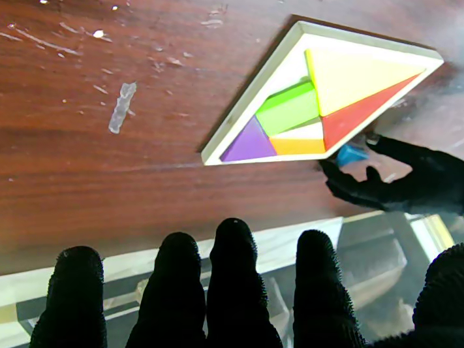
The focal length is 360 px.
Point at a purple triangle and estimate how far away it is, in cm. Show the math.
Position in the image: (252, 145)
Opposite edges: (225, 161), (266, 134)
Apparent size = √((266 − 225)² + (161 − 134)²) = 49 px
True size ≈ 4.9 cm
Depth = focal length × true size / apparent size = 360 × 4.9 / 49 = 36.0 cm
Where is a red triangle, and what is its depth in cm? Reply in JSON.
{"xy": [341, 121], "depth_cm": 35.6}
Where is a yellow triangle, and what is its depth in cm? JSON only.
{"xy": [350, 76], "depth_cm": 28.4}
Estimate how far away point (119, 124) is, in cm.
25.8
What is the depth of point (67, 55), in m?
0.190
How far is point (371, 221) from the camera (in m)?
0.947
